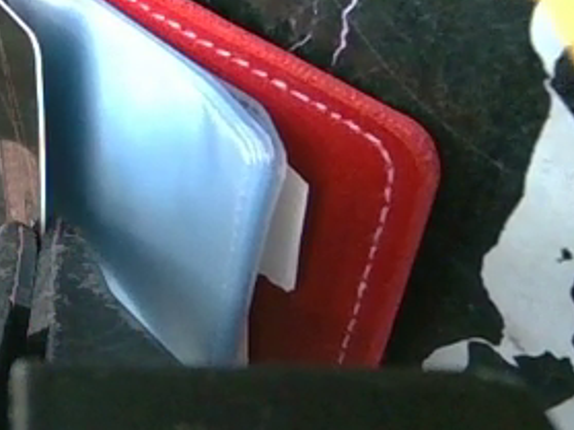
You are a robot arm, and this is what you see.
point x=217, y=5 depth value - 12 centimetres
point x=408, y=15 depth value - 10 centimetres
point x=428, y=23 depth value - 9 centimetres
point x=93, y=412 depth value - 3 centimetres
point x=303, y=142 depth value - 11 centimetres
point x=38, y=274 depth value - 11 centimetres
